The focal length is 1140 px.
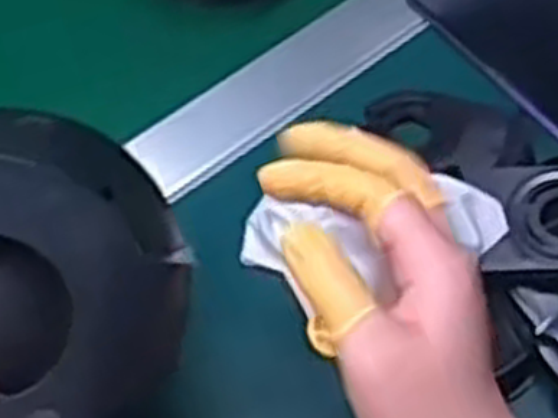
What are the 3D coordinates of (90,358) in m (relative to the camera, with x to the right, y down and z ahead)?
(-0.055, 0.044, 0.343)

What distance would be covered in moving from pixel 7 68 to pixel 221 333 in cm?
46.2

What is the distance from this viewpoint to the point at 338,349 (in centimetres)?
38.5

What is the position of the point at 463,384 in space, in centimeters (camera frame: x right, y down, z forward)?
(6.4, 6.1, 39.0)

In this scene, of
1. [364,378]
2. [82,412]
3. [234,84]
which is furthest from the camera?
[234,84]

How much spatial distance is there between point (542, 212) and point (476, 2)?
123 millimetres

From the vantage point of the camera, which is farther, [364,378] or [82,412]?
[364,378]

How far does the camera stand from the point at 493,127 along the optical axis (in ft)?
1.811

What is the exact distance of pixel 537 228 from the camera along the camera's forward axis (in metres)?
0.507

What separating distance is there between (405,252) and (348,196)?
29mm

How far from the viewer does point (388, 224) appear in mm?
401

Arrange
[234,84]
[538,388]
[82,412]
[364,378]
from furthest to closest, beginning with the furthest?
[234,84] → [538,388] → [364,378] → [82,412]

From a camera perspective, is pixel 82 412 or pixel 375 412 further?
pixel 375 412

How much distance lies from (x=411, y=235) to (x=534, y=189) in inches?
5.38

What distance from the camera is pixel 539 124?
575 mm

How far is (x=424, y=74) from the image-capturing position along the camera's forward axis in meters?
0.609

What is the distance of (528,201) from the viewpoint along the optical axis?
510mm

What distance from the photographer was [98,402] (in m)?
0.348

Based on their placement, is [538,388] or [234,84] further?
[234,84]

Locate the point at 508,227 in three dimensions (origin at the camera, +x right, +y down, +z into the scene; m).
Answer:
(0.103, 0.008, 0.505)

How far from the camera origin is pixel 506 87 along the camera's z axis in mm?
582
